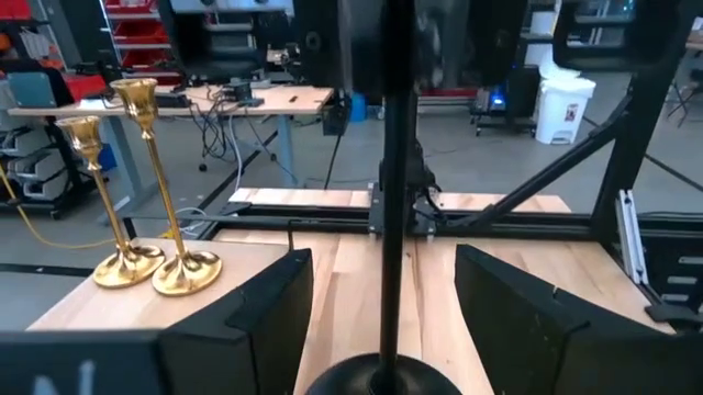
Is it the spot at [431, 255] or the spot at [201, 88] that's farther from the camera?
The spot at [201, 88] sits farther back.
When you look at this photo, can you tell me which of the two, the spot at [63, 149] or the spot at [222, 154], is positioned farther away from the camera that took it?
The spot at [222, 154] is more distant.
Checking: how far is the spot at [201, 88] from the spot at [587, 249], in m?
Roughly 2.48 meters.
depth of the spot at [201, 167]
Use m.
Looks like 3.18 meters.
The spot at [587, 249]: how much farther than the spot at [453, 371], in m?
Roughly 0.21 meters.
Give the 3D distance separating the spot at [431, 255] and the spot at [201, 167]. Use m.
2.99 meters
